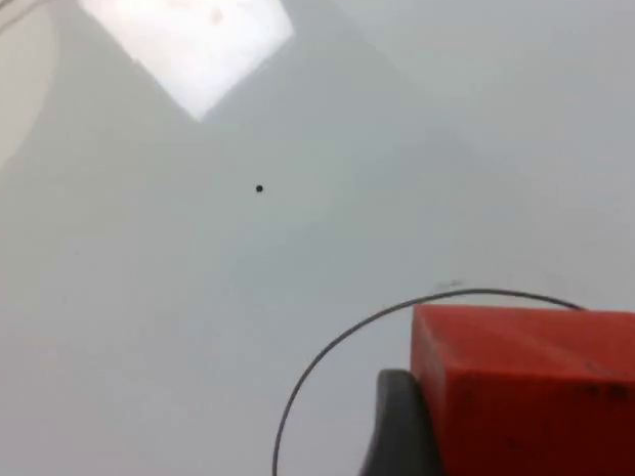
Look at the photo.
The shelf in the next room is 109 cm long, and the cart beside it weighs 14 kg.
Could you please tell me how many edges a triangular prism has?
Nine edges
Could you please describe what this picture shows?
It shows a close view of a pale, shiny surface with a small black dot, a thin dark curved line, a bright reflection and a red blocky object at the lower right.
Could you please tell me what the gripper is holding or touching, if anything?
No gripper fingers are clearly visible, so I can't tell whether it is holding anything.
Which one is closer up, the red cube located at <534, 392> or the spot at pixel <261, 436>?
The red cube located at <534, 392>
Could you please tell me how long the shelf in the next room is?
109 cm
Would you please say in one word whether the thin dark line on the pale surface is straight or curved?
Curved
